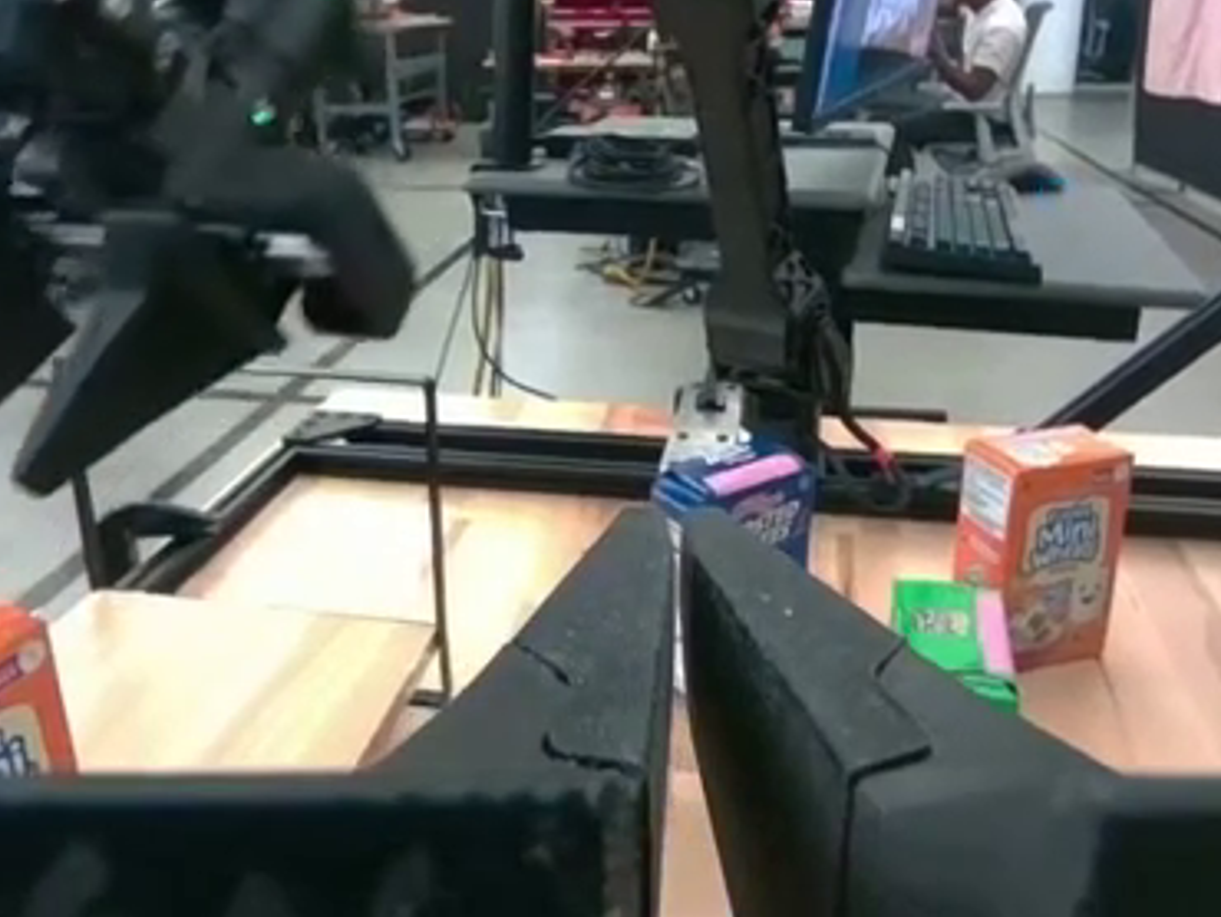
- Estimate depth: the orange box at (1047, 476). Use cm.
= 53.2
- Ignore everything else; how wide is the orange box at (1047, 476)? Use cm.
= 8.2
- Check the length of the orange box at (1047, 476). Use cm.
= 13.0
